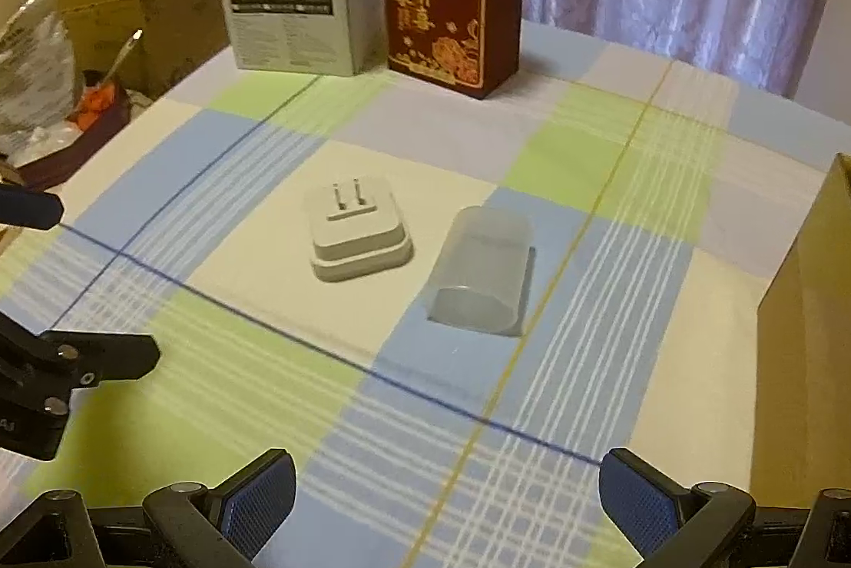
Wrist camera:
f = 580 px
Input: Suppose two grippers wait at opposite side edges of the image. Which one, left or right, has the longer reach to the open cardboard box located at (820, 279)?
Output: Left.
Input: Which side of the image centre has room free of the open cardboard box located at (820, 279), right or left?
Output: Left.
